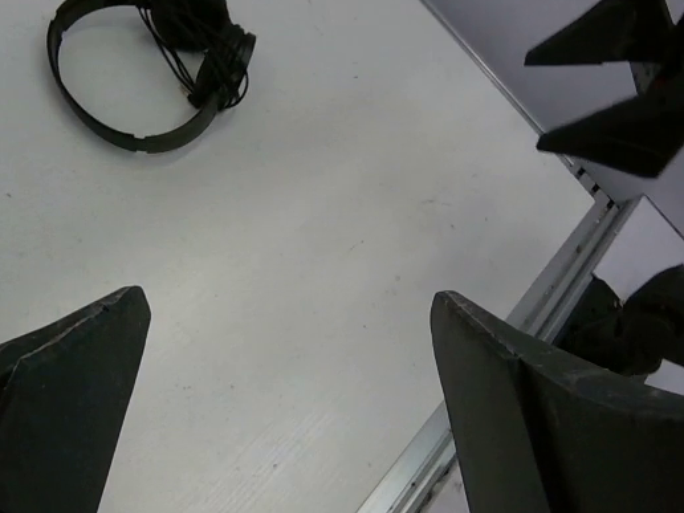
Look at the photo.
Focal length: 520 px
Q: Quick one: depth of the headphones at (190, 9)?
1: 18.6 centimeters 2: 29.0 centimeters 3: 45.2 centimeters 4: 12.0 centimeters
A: 3
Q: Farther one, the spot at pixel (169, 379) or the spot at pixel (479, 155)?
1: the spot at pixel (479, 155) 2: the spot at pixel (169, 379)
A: 1
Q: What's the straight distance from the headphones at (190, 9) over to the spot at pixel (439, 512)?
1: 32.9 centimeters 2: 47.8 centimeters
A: 2
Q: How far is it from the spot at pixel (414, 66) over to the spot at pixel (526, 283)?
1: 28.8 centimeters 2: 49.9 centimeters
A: 1
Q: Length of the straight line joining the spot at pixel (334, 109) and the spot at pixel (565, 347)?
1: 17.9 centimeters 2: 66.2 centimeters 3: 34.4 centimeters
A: 3
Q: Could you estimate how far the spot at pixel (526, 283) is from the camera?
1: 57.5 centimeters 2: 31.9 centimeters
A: 1
